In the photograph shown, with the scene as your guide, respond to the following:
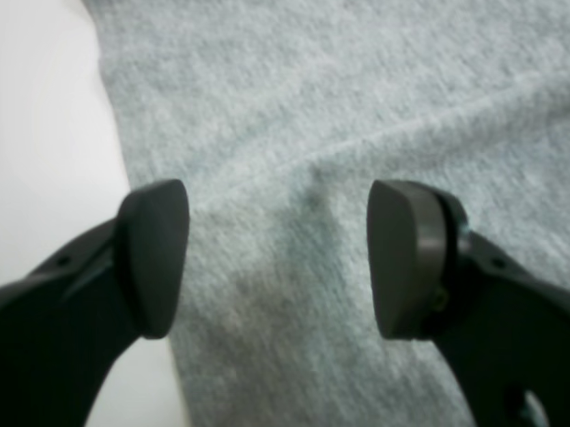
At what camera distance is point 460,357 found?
0.082 metres

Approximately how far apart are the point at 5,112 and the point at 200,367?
0.620 ft

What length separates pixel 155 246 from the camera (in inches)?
3.68

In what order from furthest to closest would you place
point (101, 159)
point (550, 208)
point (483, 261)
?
point (101, 159), point (550, 208), point (483, 261)

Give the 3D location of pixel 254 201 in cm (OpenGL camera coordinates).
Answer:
(-1.3, 0.5, -15.7)

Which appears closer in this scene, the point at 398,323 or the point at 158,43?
the point at 398,323

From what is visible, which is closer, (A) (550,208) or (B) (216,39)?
(A) (550,208)

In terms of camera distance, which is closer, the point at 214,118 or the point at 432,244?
the point at 432,244

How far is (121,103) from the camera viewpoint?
19.5 centimetres

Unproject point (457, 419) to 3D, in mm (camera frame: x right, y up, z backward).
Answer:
(58, -70, -122)

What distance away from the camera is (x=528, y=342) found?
0.209 feet

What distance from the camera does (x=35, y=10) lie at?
0.237 meters

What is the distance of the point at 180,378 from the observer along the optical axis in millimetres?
150

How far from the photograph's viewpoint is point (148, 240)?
9.0 centimetres

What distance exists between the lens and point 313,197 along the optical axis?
155mm

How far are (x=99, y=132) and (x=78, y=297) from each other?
0.487 ft

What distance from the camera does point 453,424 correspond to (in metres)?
0.122

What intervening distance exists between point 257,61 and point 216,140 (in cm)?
4.4

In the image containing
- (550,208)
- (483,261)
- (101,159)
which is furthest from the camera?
(101,159)

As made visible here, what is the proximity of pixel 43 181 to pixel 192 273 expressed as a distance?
10.3 cm

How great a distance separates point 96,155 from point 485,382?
0.631 ft

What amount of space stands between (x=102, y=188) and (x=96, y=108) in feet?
0.154

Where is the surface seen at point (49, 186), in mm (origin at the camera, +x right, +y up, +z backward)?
(-122, 14, -194)
